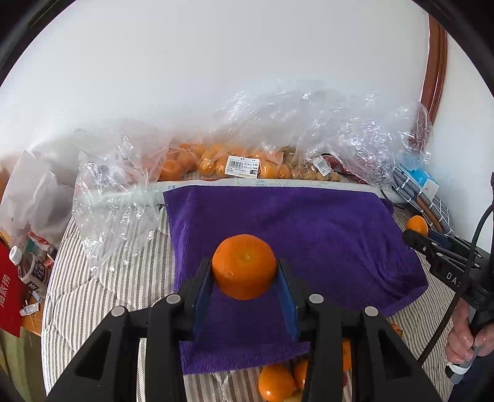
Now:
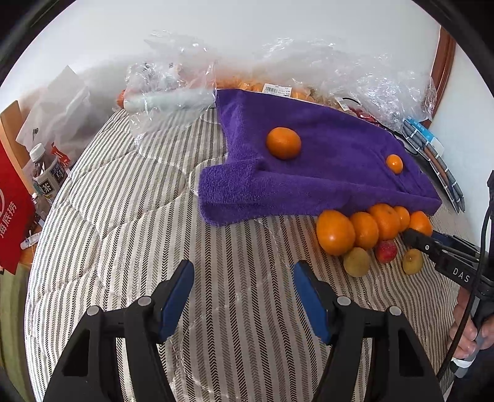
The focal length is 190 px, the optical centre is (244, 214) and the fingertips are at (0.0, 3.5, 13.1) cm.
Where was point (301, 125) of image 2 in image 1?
[265, 221]
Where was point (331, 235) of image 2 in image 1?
[268, 390]
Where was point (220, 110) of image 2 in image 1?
[171, 223]
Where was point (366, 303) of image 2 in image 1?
out of view
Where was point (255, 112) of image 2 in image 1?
[208, 218]
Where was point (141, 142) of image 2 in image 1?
[100, 264]
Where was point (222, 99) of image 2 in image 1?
[172, 204]
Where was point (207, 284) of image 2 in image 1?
out of view
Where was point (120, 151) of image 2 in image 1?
[84, 273]
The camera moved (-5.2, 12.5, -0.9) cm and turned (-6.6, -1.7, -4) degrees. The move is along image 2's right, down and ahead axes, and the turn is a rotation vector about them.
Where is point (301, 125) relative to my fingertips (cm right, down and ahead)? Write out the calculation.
In image 1: (265, 221)
Lens distortion: too large to triangulate
Depth by eye ≈ 26.4 cm
Right of the camera ≈ 8.9 cm
Down from the camera ≈ -13.9 cm
Offset = (right, down, depth) - fingertips = (8.9, -13.9, 26.4) - (0.0, 3.5, 13.1) = (8.9, -17.4, 13.3) cm
Would the fingertips close on that exact spot? no
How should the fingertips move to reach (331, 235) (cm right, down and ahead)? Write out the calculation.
In image 1: (268, 390)
Lens distortion: too large to triangulate
Depth by eye ≈ 13.2 cm
Right of the camera ≈ 6.6 cm
Down from the camera ≈ 1.6 cm
Offset = (right, down, depth) - fingertips = (6.6, 1.6, 13.2) - (0.0, 3.5, 13.1) = (6.6, -1.9, 0.1) cm
Would the fingertips close on that exact spot? no
